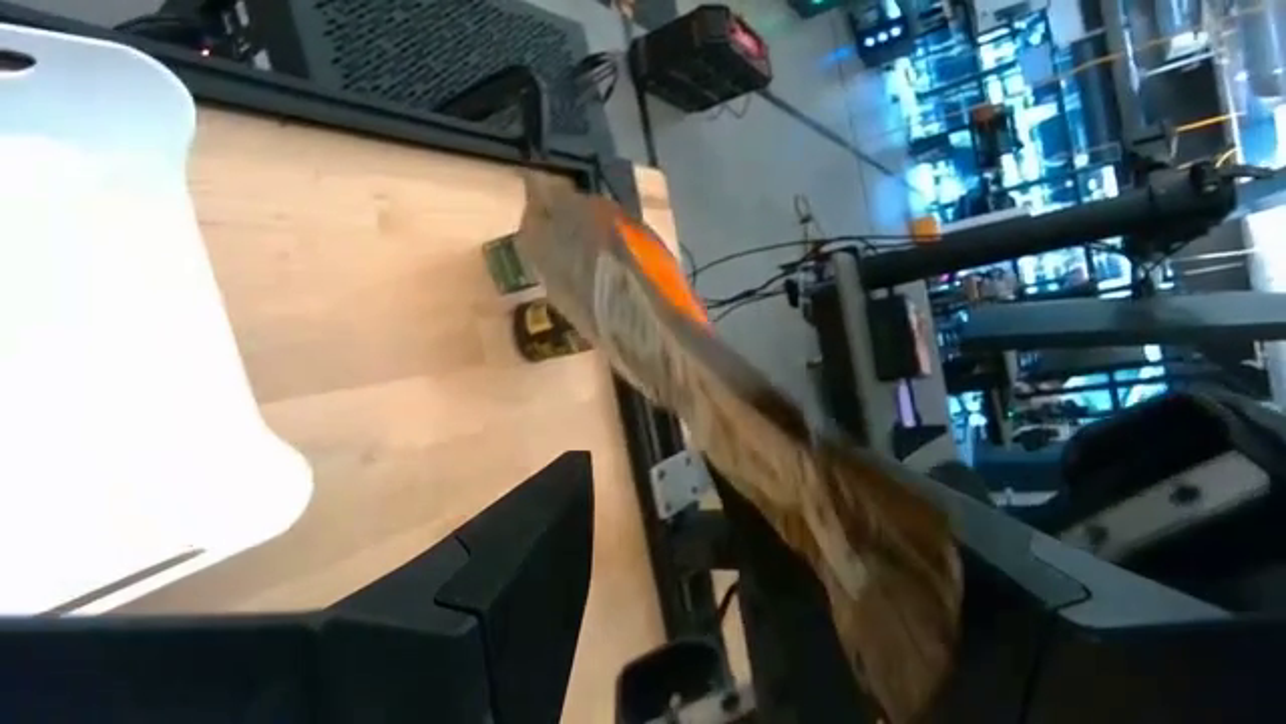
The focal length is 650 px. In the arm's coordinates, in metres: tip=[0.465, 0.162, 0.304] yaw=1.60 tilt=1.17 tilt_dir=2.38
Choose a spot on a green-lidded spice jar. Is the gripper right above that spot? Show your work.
Green-lidded spice jar: at (547, 338)
Where the gripper would land: (16, 554)
Error right in the image ~ 0.258 m
Error up in the image ~ 0.177 m
Image right, in the arm's axes = (cos(yaw), sin(yaw)) = (cos(1.60), sin(1.60)) = (-0.029, 1.000)
Image up, in the arm's axes = (-sin(yaw), cos(yaw)) = (-1.000, -0.029)
Move = error right * image right + error up * image up = 0.258 * (-0.029, 1.000) + 0.177 * (-1.000, -0.029) = (-0.184, 0.253) m
Goal = tip + move = (0.465, 0.162) + (-0.184, 0.253) = (0.281, 0.415) m
Length of the move = sqrt((-0.184)**2 + 0.253**2) = 0.313 m
Lined up (within 0.02 m)? 0.313 >= 0.02, so no
